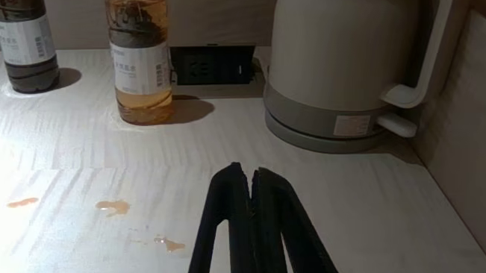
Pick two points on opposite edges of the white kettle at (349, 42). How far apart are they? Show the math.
Real span: about 16.5 cm
Endpoints: (273, 27), (449, 63)
Span in pixels = sqrt((449 - 273)^2 + (63 - 27)^2) = 180 px
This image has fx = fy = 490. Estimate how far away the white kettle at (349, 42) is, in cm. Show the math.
Depth = focal length * real span / span in pixels = 490 * 16.5 / 180 = 44.9 cm
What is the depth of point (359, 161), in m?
0.477
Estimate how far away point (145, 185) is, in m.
0.449
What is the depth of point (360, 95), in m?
0.450
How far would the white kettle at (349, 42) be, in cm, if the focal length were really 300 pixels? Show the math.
Depth = focal length * real span / span in pixels = 300 * 16.5 / 180 = 27.5 cm
